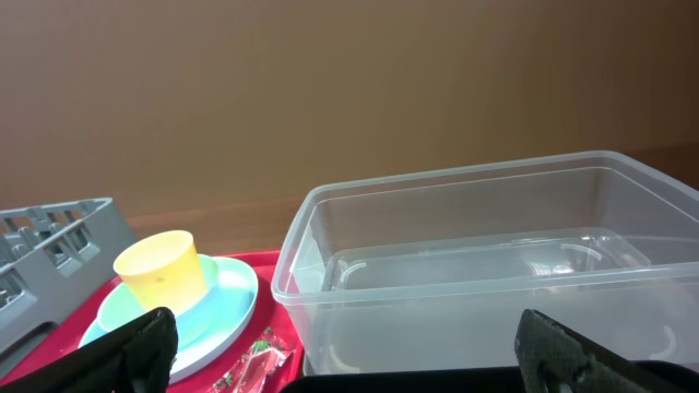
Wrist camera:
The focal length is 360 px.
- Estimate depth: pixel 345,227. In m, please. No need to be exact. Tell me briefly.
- Pixel 345,227 sits 0.42 metres from the camera.
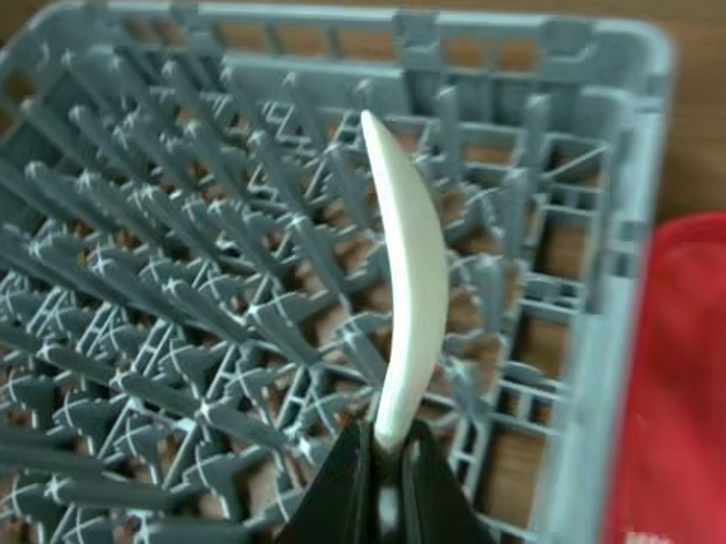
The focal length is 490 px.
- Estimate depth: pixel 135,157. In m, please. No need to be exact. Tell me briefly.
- Pixel 135,157 sits 0.41 metres from the camera.
